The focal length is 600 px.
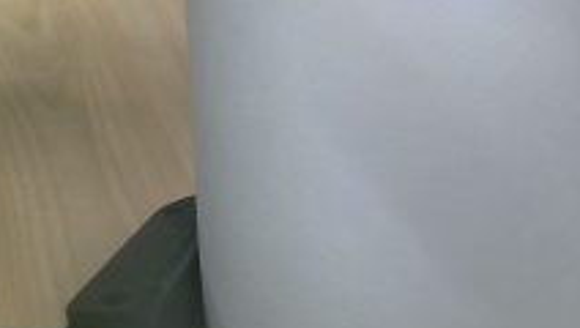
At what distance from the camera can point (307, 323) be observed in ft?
0.207

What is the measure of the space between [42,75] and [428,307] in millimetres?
268

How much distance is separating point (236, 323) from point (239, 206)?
1.4cm

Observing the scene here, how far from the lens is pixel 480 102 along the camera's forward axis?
6.1cm

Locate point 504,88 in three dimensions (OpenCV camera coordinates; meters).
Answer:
(0.023, -0.008, 0.061)

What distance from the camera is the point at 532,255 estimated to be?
5.9 centimetres

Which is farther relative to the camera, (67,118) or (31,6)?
(31,6)

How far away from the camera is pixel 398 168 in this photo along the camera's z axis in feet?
0.201

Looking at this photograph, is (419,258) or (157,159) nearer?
(419,258)

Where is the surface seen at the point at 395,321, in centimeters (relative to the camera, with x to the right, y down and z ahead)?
(1.1, 1.6, 6.0)

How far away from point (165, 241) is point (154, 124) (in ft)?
0.593

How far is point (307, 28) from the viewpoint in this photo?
0.213 ft

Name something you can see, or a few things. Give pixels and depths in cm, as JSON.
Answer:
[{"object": "cup", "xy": [425, 206], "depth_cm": 6.0}]

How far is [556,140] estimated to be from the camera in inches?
2.43

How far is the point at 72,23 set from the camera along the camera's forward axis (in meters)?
0.326

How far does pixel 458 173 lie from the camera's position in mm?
60

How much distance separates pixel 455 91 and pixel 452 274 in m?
0.019

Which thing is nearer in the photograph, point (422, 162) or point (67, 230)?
point (422, 162)
